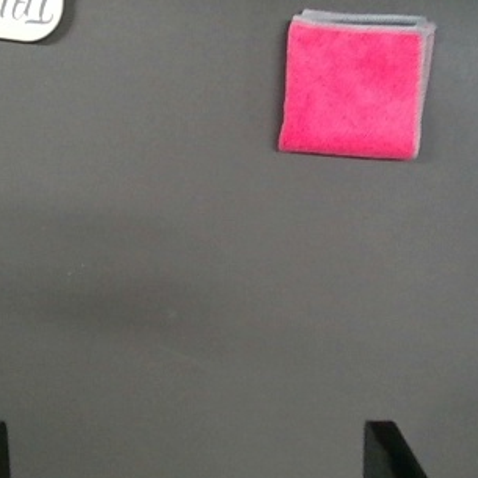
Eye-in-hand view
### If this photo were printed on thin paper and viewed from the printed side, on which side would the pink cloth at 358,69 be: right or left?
Right.

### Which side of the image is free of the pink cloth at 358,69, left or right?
Left.

